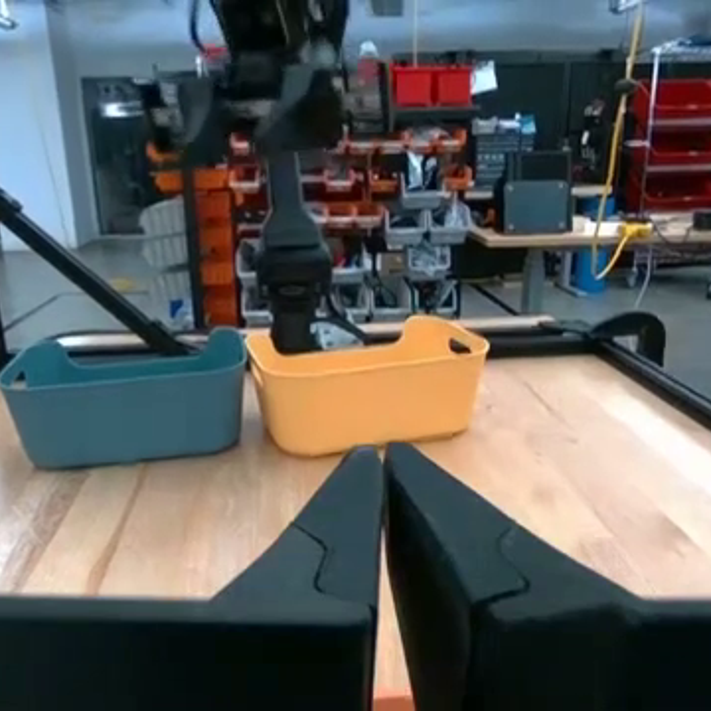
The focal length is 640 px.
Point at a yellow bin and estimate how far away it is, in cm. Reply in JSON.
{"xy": [368, 395], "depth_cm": 54.2}
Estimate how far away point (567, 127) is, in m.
4.250
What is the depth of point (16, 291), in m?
4.409
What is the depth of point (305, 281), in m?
0.716
